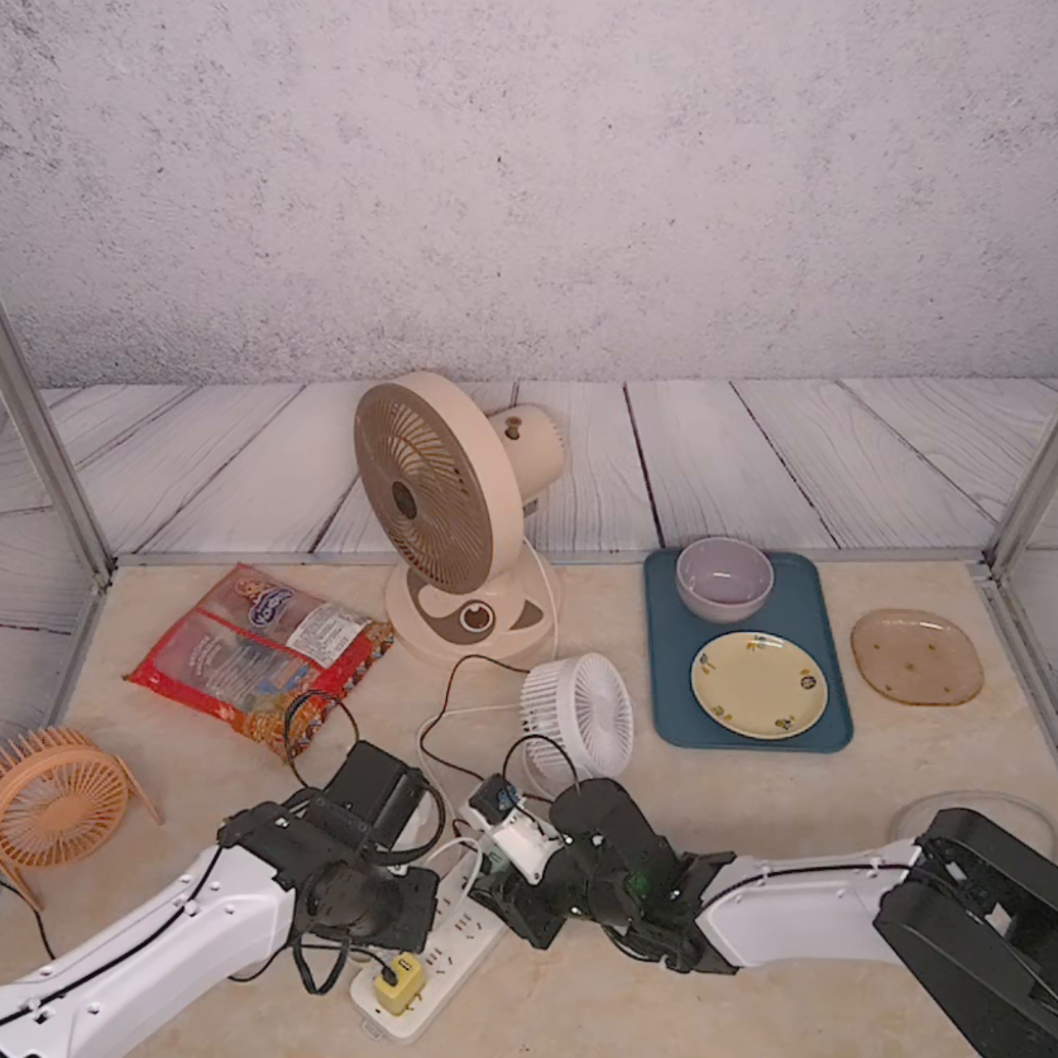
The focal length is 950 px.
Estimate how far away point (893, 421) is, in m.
1.124
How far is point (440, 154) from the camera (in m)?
0.894
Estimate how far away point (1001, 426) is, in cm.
112.8
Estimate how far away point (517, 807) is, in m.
0.792
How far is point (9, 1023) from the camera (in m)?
0.445
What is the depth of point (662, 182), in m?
0.917
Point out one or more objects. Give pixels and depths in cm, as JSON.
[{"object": "brown glass plate", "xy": [917, 659], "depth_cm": 112.7}, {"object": "teal tray", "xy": [795, 606], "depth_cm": 116.4}, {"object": "orange fan black cable", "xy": [9, 881], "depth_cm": 91.1}, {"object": "yellow round plate", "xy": [748, 681], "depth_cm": 109.4}, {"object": "orange small fan", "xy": [46, 795], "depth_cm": 88.9}, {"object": "purple bowl", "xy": [723, 578], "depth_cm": 116.5}]
